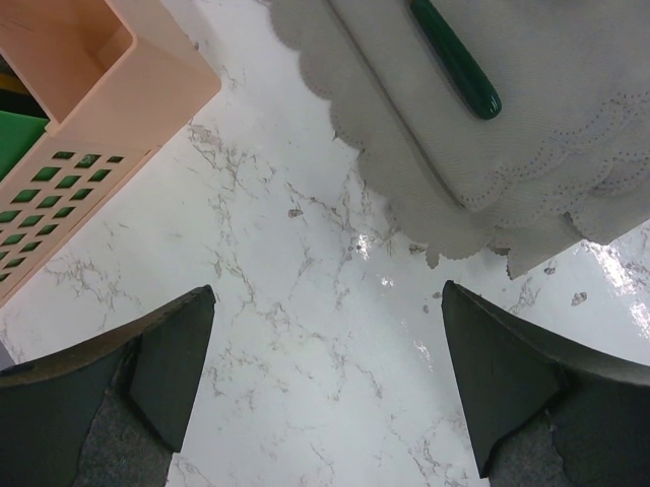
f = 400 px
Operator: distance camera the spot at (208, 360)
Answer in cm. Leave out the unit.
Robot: 30.6
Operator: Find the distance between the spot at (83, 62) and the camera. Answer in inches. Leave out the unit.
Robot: 10.3
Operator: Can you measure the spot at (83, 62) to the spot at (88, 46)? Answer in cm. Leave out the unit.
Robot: 2.1
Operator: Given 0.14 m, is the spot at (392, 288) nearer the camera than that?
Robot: No.
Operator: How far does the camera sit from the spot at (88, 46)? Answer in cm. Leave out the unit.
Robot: 27.3
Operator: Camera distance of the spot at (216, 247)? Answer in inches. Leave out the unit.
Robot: 11.4
